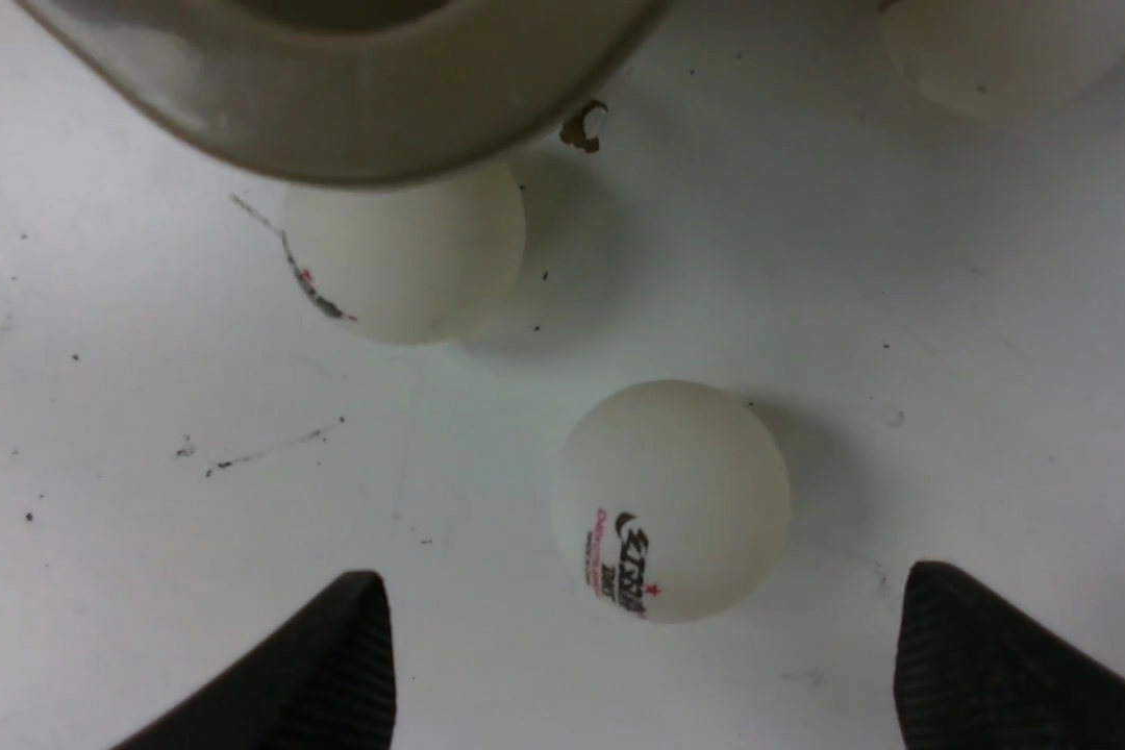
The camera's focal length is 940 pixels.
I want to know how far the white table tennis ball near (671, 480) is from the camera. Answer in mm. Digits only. 141
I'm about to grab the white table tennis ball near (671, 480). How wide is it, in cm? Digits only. 3.8
